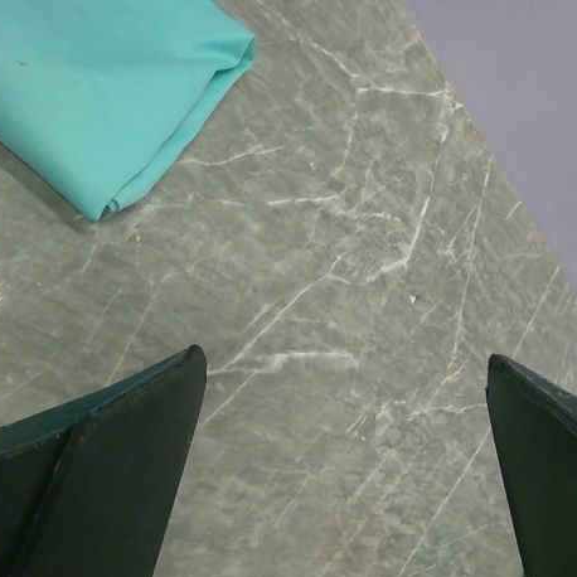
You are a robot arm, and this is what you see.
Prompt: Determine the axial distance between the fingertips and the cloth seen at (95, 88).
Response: 188 mm in the pointing direction.

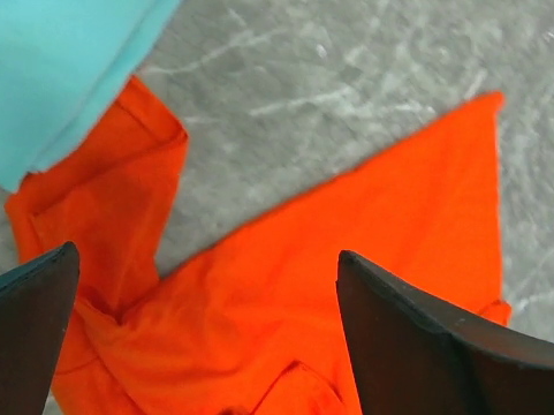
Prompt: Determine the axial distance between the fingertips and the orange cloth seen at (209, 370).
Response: 33 mm in the pointing direction.

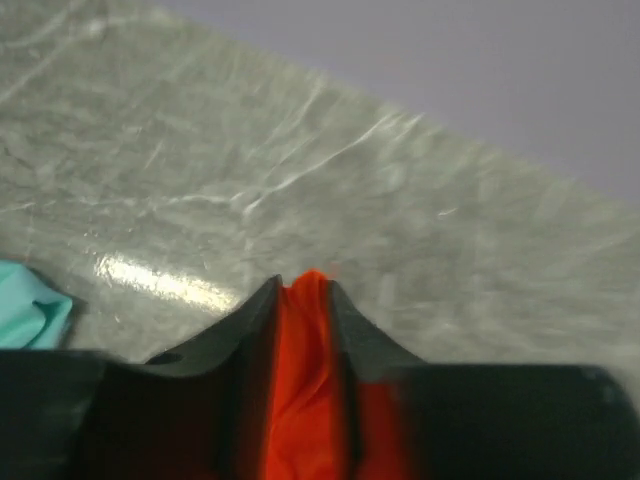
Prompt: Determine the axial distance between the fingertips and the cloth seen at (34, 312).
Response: 46 mm in the pointing direction.

